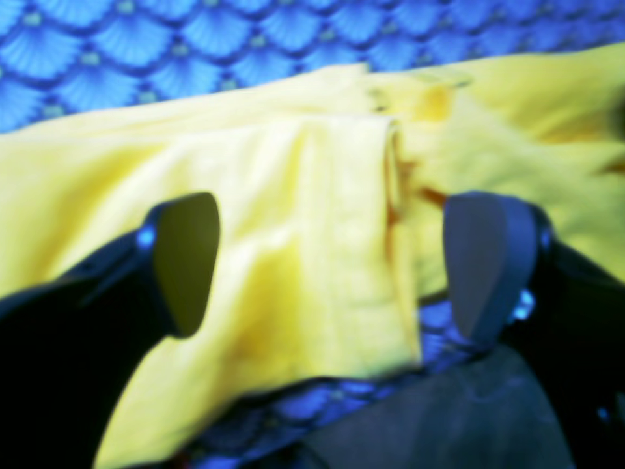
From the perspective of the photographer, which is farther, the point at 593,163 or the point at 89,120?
the point at 593,163

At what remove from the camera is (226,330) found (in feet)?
0.501

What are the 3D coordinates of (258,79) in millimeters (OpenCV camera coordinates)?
(-28, -82, 188)

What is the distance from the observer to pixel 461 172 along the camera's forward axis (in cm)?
16.6

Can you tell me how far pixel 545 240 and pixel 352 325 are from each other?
0.100 m

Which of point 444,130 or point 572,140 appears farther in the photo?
point 572,140

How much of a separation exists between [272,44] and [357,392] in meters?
0.194

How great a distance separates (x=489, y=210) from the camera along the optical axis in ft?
0.242

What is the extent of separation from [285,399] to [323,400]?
2.0cm

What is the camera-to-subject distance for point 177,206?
0.081m

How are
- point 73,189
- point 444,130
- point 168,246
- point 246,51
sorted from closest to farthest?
1. point 168,246
2. point 73,189
3. point 444,130
4. point 246,51

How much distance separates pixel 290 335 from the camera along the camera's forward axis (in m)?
0.164

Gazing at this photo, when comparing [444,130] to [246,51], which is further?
[246,51]

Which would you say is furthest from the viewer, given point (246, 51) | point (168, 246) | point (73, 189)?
point (246, 51)

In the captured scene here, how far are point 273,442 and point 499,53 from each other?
27.3 cm

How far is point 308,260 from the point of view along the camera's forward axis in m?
0.157

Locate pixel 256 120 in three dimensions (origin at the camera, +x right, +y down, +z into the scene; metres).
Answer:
(-0.024, -0.049, 0.156)

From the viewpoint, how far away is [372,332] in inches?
5.97

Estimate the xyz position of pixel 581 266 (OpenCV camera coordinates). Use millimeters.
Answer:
(51, 6, 64)

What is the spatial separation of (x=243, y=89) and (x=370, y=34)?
0.088 meters

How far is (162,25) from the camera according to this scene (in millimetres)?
176

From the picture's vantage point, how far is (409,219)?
0.169 meters

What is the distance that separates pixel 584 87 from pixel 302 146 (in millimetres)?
182
